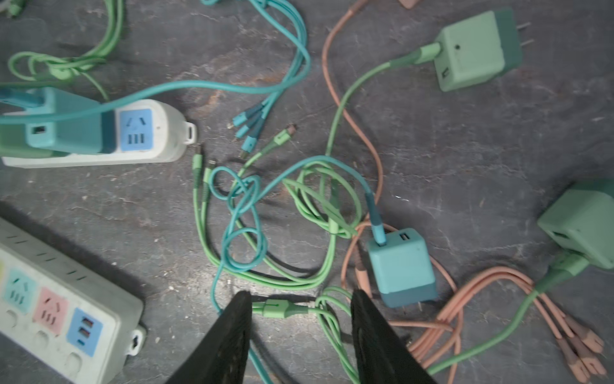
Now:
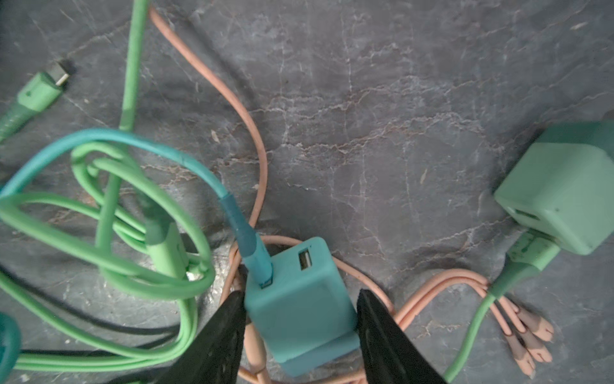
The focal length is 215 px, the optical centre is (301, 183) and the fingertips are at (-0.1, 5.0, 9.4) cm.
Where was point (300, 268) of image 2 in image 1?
[402, 240]
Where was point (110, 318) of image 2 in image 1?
[279, 256]
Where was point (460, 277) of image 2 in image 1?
[508, 273]
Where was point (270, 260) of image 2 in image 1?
[384, 233]
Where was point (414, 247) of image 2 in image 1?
[475, 250]
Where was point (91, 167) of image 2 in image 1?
[310, 171]
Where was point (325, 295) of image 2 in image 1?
[417, 253]
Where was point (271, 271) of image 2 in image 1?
[385, 239]
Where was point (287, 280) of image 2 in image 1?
[395, 244]
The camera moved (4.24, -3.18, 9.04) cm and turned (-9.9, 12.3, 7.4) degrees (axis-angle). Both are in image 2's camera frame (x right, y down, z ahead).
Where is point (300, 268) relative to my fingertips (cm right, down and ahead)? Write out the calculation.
Same point in image 1: (402, 240)
Lens distortion: small
Without the rotation = (402, 240) rotated by (9.9, -12.3, -7.4) degrees = (352, 190)
Parallax in y = 190 - 268 = -78 px
Pixels from centre = 190 - 183 = 7 px
Depth = (focal length * move down - pixels from centre * move ahead) / parallax = (215 * (-3.18) - 7 * 9.04) / (-78) = (-683.7 - 63.28) / (-78) = -746.98 / (-78) = 9.6 cm
Right of the camera ~ -0.1 cm
Down from the camera ~ 3.6 cm
Offset = (right, down, depth) - fingertips = (-0.1, 3.6, 9.6) - (-0.1, 5.0, 9.4) = (0.0, -1.4, 0.2) cm
Between the fingers? maybe
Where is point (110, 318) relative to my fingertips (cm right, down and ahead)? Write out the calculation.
Same point in image 1: (279, 256)
Lens distortion: small
Without the rotation = (279, 256) rotated by (9.9, -12.3, -7.4) degrees = (240, 224)
Parallax in x = 240 - 110 = 130 px
Pixels from centre = 240 - 301 = -61 px
Depth = (focal length * move right - pixels from centre * move ahead) / parallax = (215 * 4.24 - (-61) * 9.04) / 130 = (911.6 - (-551.44)) / 130 = 1463.04 / 130 = 11.3 cm
Right of the camera ~ -10.1 cm
Down from the camera ~ 6.7 cm
Offset = (right, down, depth) - fingertips = (-10.1, 6.7, 11.3) - (-0.1, 5.0, 9.4) = (-10.0, 1.7, 1.9) cm
Between the fingers? no
